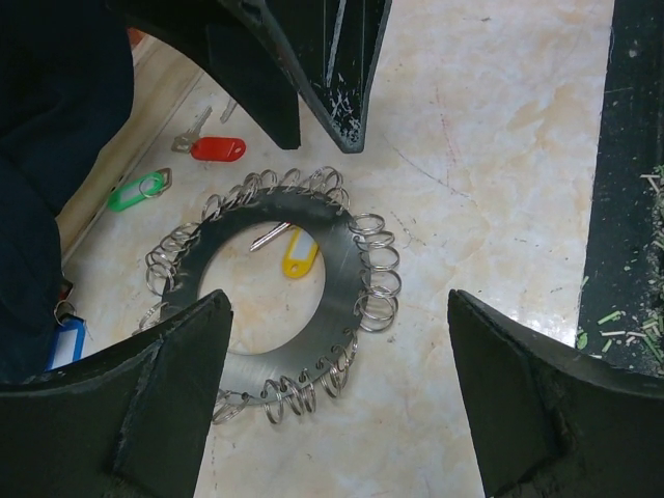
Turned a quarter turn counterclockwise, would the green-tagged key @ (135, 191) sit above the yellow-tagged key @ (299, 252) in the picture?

no

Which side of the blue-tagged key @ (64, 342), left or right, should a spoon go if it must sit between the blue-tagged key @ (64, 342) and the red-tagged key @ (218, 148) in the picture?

right

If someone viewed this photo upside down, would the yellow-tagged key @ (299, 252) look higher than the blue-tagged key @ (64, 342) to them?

no

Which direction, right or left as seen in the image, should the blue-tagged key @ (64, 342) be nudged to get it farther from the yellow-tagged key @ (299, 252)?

left

